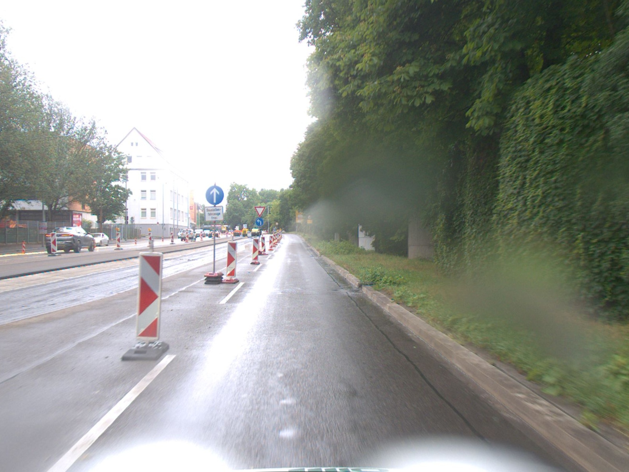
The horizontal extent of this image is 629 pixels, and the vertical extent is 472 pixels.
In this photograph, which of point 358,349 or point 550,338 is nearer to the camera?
point 550,338

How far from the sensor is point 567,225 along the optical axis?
10.5m

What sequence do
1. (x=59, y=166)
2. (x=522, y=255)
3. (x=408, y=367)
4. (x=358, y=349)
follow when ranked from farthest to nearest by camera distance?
1. (x=59, y=166)
2. (x=522, y=255)
3. (x=358, y=349)
4. (x=408, y=367)

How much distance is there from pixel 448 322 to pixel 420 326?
556 mm

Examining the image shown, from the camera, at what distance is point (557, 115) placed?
10.6 metres

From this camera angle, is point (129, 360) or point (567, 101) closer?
point (129, 360)

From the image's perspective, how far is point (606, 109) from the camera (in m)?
9.27

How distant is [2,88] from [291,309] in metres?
38.1

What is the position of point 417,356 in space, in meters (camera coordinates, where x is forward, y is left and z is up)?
(8.29, -1.34, -1.49)

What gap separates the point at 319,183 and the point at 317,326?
54.5m

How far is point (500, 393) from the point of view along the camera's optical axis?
6.26 metres

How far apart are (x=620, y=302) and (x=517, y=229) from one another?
2.42m

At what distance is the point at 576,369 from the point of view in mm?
5925

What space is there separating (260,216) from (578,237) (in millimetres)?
36047

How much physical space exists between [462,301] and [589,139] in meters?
4.26

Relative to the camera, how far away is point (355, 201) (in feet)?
146

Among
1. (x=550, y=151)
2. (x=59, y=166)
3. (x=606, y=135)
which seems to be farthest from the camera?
(x=59, y=166)

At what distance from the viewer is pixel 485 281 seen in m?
16.0

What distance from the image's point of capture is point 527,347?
726cm

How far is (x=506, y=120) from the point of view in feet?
40.4

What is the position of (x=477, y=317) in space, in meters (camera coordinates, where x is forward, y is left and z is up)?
(9.65, -2.47, -1.17)

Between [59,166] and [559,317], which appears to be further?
[59,166]

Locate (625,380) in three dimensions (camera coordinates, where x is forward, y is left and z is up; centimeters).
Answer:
(562, -273, -121)
